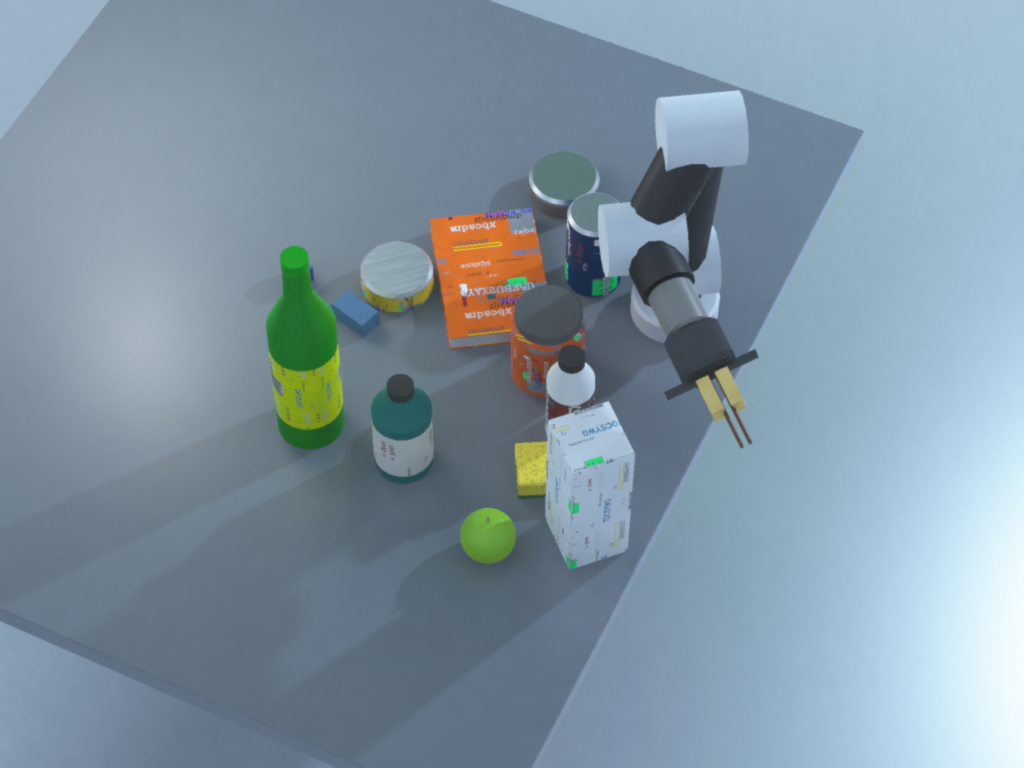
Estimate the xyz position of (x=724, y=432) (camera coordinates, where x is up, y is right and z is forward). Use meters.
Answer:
(-0.069, 0.302, 3.650)

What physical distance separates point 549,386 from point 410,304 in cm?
25.1

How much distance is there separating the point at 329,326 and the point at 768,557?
0.993 m

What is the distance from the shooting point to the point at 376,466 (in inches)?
113.44

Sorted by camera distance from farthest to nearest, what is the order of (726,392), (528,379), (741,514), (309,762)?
(741,514)
(309,762)
(528,379)
(726,392)

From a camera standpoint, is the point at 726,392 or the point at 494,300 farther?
the point at 494,300

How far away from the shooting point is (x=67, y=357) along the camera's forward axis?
2.974 m

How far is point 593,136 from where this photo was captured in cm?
317.4

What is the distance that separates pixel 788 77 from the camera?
159.26 inches

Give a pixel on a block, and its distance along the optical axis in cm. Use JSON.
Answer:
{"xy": [355, 313], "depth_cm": 298.2}

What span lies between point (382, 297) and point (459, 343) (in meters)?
0.105

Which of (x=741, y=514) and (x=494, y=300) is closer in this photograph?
(x=494, y=300)

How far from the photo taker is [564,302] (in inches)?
113.33

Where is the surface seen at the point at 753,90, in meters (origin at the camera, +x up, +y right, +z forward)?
(0.460, 0.378, 4.029)

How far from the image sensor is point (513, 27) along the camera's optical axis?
10.763 feet

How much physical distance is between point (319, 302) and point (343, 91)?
550 mm

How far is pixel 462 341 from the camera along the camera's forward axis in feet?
9.765

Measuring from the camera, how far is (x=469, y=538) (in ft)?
9.117

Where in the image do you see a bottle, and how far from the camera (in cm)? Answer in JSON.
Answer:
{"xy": [304, 359], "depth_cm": 276.1}
